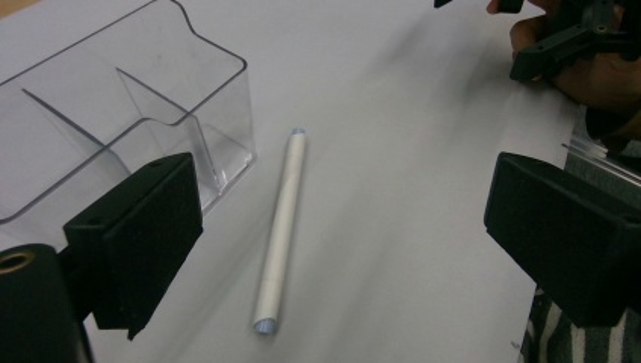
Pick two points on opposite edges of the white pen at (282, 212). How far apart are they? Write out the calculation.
Actual span ≈ 14.5 cm
Opposite edges: (263, 333), (296, 129)
Span in the image = √((296 − 263)² + (333 − 129)²) = 207 px
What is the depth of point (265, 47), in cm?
32.2
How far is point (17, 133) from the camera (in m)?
0.153
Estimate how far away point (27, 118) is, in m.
0.154
